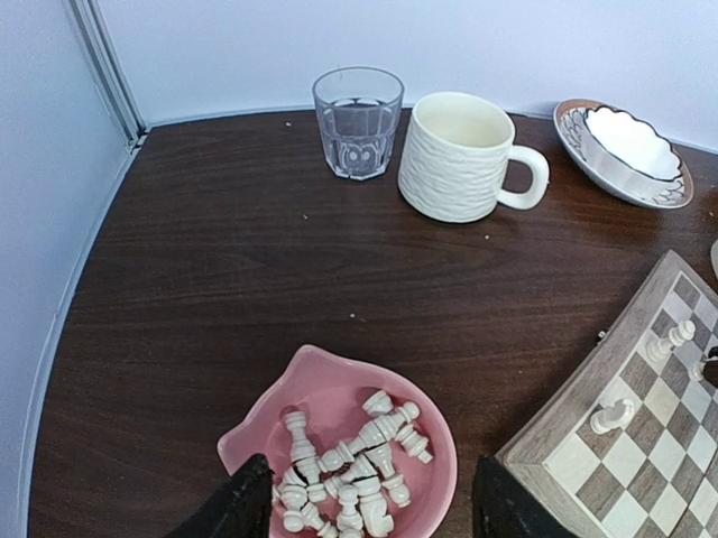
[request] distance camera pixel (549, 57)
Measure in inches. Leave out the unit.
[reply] 15.8
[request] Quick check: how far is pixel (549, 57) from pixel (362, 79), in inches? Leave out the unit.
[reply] 10.7
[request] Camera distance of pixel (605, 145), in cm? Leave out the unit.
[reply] 39.5
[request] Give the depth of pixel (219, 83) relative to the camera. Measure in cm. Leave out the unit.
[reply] 42.9
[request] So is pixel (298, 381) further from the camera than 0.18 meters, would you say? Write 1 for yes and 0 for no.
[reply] 1
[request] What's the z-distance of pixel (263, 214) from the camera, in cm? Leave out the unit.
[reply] 34.4
